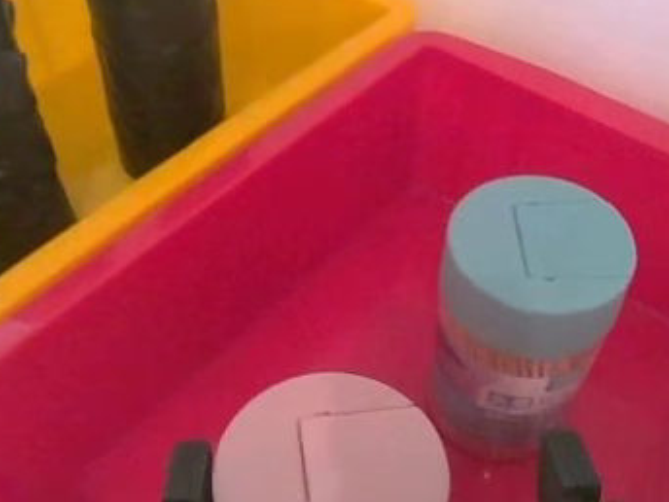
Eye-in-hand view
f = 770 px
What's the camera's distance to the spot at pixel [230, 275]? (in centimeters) 25
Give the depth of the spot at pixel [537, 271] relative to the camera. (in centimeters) 19
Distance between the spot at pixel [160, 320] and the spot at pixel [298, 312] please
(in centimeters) 6
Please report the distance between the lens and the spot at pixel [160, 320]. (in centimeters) 24
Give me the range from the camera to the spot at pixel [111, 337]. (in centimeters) 22
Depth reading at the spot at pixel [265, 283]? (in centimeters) 27
